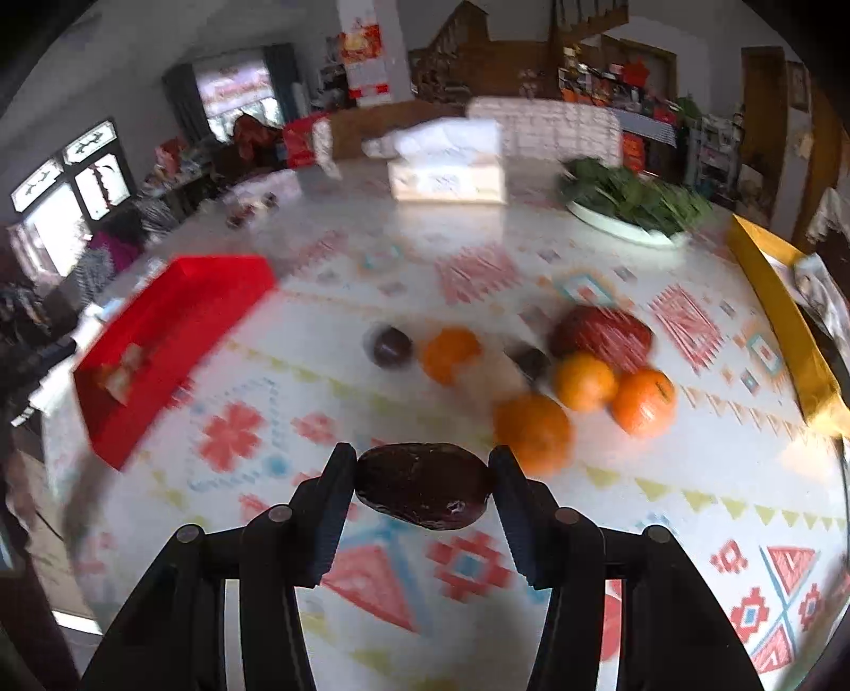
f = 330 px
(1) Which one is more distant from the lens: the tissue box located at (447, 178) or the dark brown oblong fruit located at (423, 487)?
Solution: tissue box
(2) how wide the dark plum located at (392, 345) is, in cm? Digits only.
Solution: 2.3
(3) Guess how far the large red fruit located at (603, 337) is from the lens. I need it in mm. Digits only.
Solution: 127
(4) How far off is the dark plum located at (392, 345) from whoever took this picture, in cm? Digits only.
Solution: 18.7
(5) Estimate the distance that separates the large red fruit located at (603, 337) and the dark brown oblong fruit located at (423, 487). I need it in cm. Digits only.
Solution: 10.0
